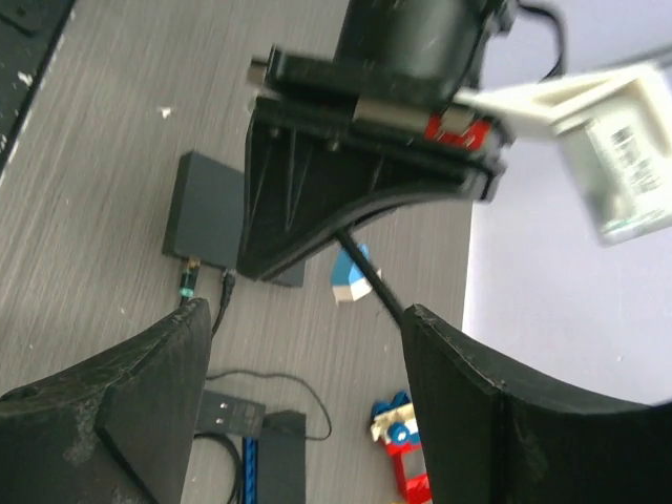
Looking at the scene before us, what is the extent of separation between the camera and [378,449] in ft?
2.00

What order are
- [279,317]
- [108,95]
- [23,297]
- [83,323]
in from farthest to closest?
[279,317] → [108,95] → [83,323] → [23,297]

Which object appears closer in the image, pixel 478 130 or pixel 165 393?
pixel 165 393

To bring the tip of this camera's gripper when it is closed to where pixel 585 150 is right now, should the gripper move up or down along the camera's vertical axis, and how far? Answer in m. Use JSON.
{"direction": "up", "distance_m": 0.050}

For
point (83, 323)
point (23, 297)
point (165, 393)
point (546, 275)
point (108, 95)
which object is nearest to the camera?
point (165, 393)

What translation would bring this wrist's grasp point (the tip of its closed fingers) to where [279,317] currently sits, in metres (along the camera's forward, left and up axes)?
(0.355, 0.053, -0.053)

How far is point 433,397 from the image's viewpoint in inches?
4.34

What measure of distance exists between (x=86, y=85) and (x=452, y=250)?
24.30 inches

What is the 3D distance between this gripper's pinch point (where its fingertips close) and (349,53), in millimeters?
101

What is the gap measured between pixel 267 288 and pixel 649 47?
0.74 m

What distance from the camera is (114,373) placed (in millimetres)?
83

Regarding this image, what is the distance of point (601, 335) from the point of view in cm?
69.1

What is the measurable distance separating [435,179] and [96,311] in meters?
0.31

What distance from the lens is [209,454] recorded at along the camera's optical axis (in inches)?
16.66

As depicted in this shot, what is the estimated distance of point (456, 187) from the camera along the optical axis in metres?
0.16

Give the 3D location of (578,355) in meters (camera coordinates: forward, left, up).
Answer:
(0.700, -0.367, -0.157)

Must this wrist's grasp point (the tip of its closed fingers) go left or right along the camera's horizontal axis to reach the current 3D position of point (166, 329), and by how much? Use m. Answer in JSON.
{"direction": "left", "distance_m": 0.032}

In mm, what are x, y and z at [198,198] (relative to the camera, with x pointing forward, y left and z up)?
(415, 127, 49)

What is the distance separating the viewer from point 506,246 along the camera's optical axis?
2.750ft

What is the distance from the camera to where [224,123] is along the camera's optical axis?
474 millimetres

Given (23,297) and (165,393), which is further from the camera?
(23,297)

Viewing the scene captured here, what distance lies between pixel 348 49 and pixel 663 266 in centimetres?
68.8

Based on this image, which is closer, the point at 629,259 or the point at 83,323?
the point at 83,323

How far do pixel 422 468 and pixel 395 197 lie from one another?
602mm

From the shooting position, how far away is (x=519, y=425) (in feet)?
0.22

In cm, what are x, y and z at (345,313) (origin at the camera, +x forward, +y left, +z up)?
(58.7, -1.2, -7.9)

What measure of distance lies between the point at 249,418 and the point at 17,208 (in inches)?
10.14
